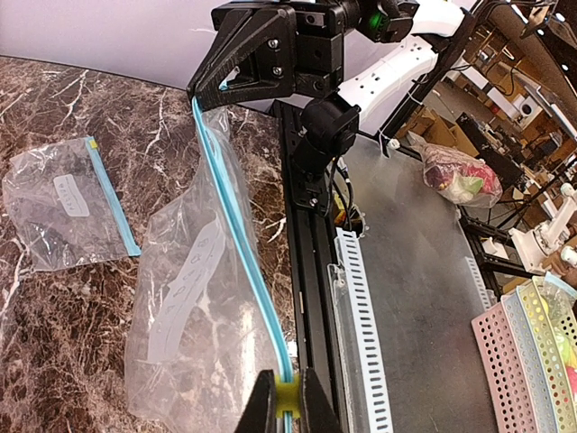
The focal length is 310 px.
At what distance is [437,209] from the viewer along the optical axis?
2.264ft

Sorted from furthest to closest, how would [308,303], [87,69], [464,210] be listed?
[464,210] → [87,69] → [308,303]

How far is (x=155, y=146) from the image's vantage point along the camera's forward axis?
0.437 meters

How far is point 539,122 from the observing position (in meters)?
3.161

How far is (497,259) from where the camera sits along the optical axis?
657mm

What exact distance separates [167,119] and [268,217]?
244mm

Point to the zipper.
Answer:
(236, 234)

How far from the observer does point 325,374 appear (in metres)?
0.333

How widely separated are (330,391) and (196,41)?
63.9cm

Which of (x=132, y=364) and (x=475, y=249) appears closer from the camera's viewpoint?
(x=132, y=364)

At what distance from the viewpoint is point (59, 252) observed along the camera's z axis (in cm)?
27.5

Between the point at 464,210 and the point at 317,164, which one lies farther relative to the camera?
the point at 464,210

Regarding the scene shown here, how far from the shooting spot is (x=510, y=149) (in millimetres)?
3086

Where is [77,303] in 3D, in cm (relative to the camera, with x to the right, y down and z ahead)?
(-21.0, 8.8, 26.3)

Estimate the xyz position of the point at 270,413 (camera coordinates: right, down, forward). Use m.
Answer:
(-0.003, 0.048, 0.066)

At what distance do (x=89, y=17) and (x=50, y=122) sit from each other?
273mm

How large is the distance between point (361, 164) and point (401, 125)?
0.193 metres

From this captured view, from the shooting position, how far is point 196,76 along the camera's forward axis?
169mm
